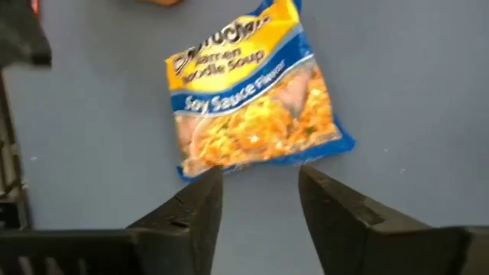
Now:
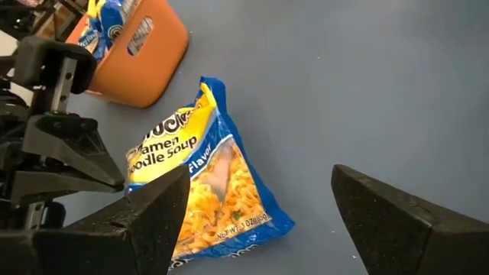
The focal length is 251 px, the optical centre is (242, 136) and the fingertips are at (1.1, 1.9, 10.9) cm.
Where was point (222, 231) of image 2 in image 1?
[294, 143]
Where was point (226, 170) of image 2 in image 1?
[302, 90]
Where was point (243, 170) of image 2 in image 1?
[321, 91]
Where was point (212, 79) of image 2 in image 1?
out of view
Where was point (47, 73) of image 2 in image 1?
out of view
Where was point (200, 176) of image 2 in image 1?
[269, 91]
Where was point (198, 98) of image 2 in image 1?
[264, 6]
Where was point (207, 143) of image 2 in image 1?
[279, 60]
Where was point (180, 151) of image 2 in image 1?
[245, 64]
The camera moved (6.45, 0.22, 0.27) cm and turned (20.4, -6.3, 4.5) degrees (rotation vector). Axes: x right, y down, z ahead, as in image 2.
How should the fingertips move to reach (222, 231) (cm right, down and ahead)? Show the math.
Match in image 1: (294, 143)
Lens distortion: small
With the camera's turn undone = (294, 143) rotated by (-20.4, 6.3, -4.5) degrees = (333, 233)
Disparity in x = 333 − 222 = 111 px
Pixels from centre = 333 − 242 = 91 px
Depth = (focal length × move right − pixels from centre × move ahead) ÷ disparity = (251 × 6.45 − 91 × 0.27) ÷ 111 = (1618.95 − 24.57) ÷ 111 = 1594.38 ÷ 111 = 14.4 cm
Right of the camera = (x − centre x) × depth ÷ focal length = (222 − 242) × 14.4 ÷ 251 = -1.1 cm
Down from the camera = (y − centre y) × depth ÷ focal length = (231 − 136) × 14.4 ÷ 251 = 5.5 cm
Offset = (right, down, depth) − fingertips = (-1.1, 5.5, 14.4) − (1.1, 1.9, 10.9) = (-2.2, 3.6, 3.5) cm
Is that point where the fingertips would close? no
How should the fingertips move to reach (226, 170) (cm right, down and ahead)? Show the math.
Match in image 1: (302, 90)
Lens distortion: small
With the camera's turn undone = (302, 90) rotated by (-20.4, 6.3, -4.5) degrees = (332, 174)
Disparity in x = 332 − 226 = 106 px
Pixels from centre = 332 − 242 = 90 px
Depth = (focal length × move right − pixels from centre × move ahead) ÷ disparity = (251 × 6.45 − 90 × 0.27) ÷ 106 = (1618.95 − 24.3) ÷ 106 = 1594.65 ÷ 106 = 15.0 cm
Right of the camera = (x − centre x) × depth ÷ focal length = (226 − 242) × 15.0 ÷ 251 = -1.0 cm
Down from the camera = (y − centre y) × depth ÷ focal length = (170 − 136) × 15.0 ÷ 251 = 2.0 cm
Offset = (right, down, depth) − fingertips = (-1.0, 2.0, 15.0) − (1.1, 1.9, 10.9) = (-2.1, 0.1, 4.1) cm
Is that point where the fingertips would close? no
